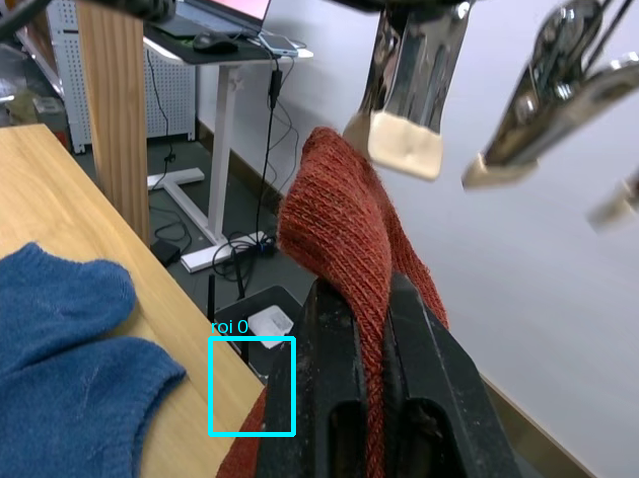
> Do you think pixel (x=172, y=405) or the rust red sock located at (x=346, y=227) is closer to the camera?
rust red sock located at (x=346, y=227)
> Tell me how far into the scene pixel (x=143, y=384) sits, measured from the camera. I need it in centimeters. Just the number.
23.0
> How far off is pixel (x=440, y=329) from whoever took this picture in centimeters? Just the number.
6.7
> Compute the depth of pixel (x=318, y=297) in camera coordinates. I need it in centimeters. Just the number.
7.2
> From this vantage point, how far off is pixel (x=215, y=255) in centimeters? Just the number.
126.6
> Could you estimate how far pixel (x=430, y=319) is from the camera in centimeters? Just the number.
6.9
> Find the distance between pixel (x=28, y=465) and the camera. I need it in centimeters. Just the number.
19.5
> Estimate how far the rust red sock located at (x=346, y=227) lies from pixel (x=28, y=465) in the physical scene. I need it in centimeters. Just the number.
22.2
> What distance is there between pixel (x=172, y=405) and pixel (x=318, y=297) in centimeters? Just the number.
20.5
